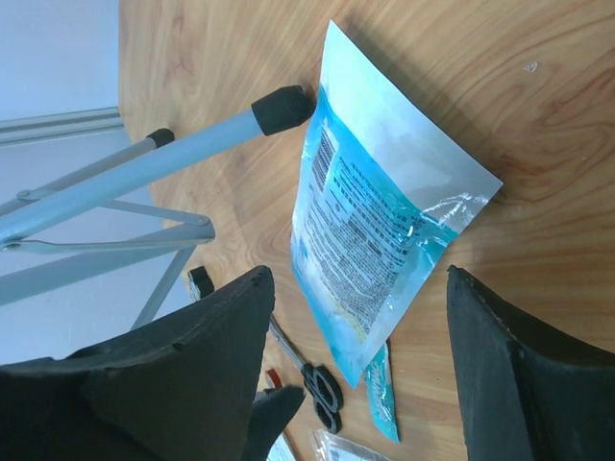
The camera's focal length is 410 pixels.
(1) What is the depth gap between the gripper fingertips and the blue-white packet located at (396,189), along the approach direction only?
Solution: 0.027 m
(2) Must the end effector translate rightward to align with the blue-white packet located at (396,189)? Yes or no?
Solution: Yes
